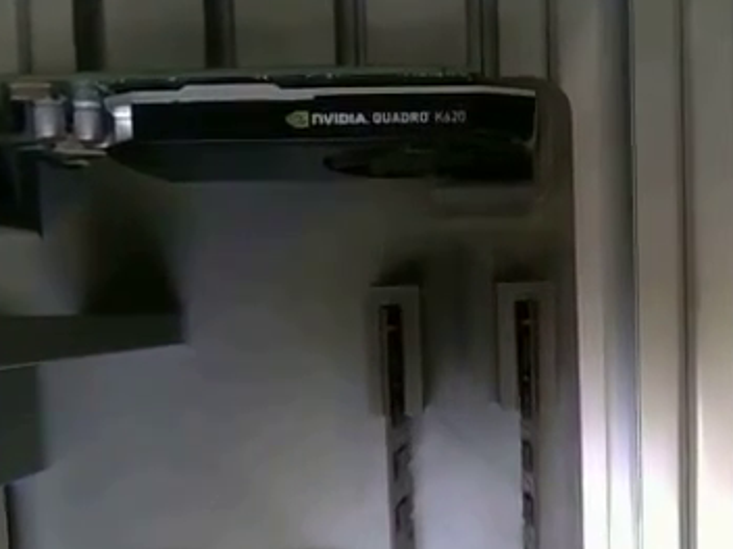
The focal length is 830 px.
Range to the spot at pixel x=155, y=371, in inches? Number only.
9.9
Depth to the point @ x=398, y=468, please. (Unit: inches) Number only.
8.9
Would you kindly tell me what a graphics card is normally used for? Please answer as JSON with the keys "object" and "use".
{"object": "graphics card", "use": "processing images and sending them to a computer display"}
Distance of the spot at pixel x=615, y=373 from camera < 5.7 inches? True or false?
false
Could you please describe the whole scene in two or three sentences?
A dark graphics card with white lettering lies across the upper part of a smooth grey surface with a rounded corner. Below it, two narrow upright slots with dark insides sit side by side, and a dark angular shape juts in from the left. Grey ridged panels run along the top and the right side.
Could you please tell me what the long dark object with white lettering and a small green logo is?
An NVIDIA Quadro K620 card
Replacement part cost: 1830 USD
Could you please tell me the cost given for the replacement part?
The replacement part costs 1830 USD.
